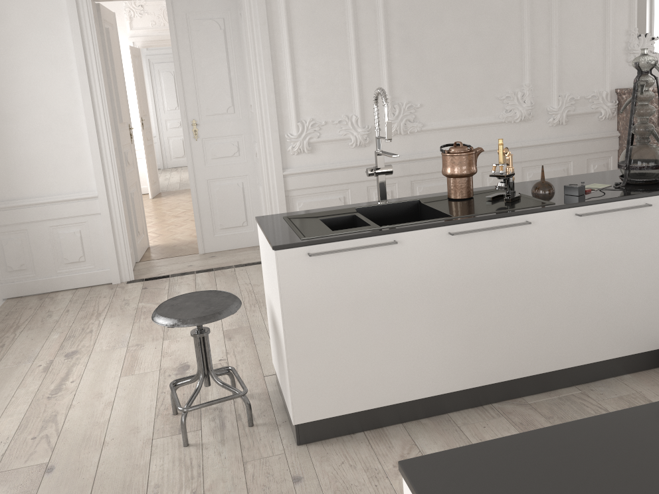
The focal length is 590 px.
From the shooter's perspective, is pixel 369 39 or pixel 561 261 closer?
pixel 561 261

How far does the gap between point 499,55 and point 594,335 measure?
3469 mm

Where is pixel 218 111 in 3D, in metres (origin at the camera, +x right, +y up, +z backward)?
(-1.06, 1.29, -5.50)

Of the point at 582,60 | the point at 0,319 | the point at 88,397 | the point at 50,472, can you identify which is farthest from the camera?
the point at 582,60

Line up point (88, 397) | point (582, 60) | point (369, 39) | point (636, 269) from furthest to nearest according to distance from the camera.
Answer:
1. point (582, 60)
2. point (369, 39)
3. point (88, 397)
4. point (636, 269)

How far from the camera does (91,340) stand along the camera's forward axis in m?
3.91

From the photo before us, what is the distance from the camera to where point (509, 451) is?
96 centimetres

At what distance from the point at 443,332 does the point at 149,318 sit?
239 cm

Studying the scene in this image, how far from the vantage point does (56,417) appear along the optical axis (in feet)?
9.77

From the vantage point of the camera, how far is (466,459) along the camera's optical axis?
948 millimetres

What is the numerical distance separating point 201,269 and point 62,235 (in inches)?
46.8

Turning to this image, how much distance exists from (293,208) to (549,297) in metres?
3.01

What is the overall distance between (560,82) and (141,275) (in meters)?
4.37

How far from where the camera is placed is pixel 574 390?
280 cm

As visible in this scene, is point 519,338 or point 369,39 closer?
point 519,338

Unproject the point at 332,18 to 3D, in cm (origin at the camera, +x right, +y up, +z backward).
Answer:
(3, 199, -500)

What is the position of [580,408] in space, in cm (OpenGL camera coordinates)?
(111, -71, -266)

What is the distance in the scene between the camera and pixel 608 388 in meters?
2.79

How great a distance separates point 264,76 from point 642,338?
11.5 ft

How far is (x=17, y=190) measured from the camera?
4.76 meters

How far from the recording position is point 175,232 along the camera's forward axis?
6.88 meters

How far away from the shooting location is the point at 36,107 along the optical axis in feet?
15.2
